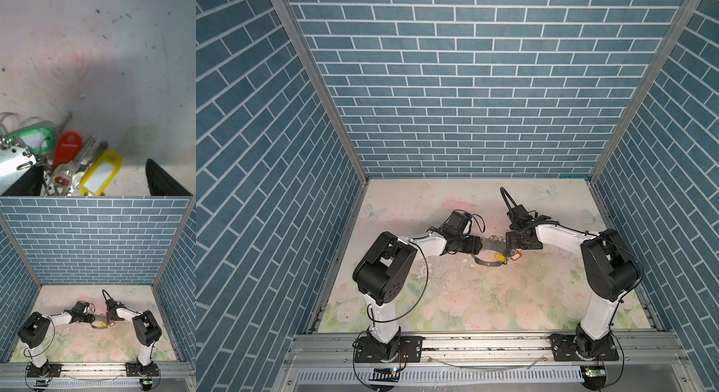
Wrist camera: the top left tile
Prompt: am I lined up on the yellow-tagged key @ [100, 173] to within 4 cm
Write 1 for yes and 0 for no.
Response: 1

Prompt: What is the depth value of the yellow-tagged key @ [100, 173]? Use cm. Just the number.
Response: 10.3

